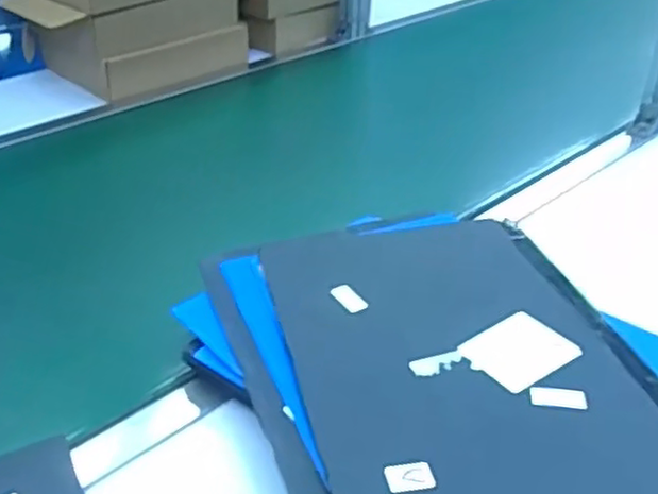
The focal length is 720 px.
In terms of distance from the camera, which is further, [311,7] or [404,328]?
[311,7]

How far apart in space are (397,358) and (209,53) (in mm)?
950

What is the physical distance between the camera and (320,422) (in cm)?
56.4

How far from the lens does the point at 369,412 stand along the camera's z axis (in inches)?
22.54

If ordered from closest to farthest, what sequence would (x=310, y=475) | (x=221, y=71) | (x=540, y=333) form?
(x=310, y=475) < (x=540, y=333) < (x=221, y=71)

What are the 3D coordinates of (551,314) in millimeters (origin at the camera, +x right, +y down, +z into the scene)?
(193, 59, 666)

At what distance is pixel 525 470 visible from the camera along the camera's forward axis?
20.95 inches

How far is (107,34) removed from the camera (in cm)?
121.0

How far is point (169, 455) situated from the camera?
609 millimetres

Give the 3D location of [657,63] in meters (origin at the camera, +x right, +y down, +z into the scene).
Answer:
(0.509, -0.289, 1.171)

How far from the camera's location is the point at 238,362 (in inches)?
25.06

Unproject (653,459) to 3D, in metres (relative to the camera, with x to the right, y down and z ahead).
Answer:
(0.219, 0.143, 0.531)

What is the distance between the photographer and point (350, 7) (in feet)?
5.135

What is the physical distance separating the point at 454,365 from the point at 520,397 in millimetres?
56

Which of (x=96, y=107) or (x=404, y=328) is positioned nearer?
(x=404, y=328)

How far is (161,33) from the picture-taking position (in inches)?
51.06

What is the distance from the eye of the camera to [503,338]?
639 mm

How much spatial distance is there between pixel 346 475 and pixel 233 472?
12.0 centimetres

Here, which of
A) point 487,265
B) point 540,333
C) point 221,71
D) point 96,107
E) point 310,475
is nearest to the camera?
point 310,475

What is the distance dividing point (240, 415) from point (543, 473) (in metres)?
0.255

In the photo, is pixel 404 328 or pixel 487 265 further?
pixel 487 265

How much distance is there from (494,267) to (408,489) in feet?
0.912

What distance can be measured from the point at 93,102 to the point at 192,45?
9.01 inches
